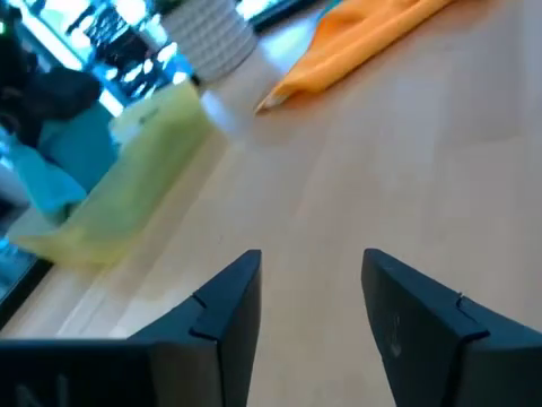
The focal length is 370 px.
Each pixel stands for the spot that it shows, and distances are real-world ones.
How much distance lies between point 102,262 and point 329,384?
31.0cm

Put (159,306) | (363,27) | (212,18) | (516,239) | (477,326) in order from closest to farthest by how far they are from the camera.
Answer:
(477,326)
(516,239)
(159,306)
(363,27)
(212,18)

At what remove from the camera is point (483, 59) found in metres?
0.266

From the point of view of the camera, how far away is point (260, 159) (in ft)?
1.167

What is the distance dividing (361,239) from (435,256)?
4.5 cm

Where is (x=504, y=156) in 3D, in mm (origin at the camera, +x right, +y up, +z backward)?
(128, 26, -197)

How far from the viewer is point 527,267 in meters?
0.152

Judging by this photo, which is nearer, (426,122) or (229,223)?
(426,122)

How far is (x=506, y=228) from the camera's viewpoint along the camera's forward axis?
0.169 m

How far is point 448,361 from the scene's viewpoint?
0.060m

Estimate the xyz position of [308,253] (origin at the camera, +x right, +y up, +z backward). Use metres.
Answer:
(0.024, -0.032, -0.231)

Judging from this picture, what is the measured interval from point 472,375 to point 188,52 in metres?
0.668

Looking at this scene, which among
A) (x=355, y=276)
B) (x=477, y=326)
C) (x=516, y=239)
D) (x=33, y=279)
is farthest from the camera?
(x=33, y=279)

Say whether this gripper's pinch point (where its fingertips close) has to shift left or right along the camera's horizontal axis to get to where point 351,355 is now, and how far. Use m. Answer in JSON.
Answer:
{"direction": "right", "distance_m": 0.027}

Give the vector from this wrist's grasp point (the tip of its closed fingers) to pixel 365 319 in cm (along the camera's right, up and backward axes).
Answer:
(3.5, -3.7, -6.9)

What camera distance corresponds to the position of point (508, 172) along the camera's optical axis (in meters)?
0.189

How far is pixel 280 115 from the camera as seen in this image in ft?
1.306

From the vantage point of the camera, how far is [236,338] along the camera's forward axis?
0.236ft

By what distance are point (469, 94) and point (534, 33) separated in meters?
0.067

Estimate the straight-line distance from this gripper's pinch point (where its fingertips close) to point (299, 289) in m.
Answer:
0.110

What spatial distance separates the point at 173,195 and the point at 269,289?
22.5cm

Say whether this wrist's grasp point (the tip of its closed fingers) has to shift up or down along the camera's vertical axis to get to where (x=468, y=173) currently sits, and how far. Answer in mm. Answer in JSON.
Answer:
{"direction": "up", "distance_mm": 37}

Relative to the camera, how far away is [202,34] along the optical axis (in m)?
0.600

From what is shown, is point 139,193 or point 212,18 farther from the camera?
point 212,18

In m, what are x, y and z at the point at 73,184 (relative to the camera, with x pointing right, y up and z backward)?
(-0.220, 0.021, -0.408)

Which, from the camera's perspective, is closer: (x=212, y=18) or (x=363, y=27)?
(x=363, y=27)

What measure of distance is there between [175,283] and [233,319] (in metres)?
0.241
